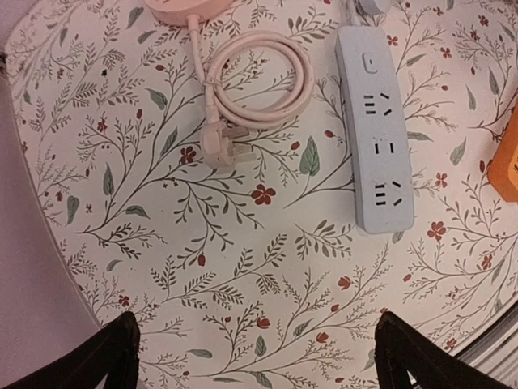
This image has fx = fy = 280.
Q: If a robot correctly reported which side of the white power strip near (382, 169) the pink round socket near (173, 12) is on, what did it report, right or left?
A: left
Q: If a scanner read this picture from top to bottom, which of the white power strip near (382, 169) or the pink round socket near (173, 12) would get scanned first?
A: the pink round socket
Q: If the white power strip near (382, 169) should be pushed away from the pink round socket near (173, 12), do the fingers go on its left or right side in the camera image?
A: left
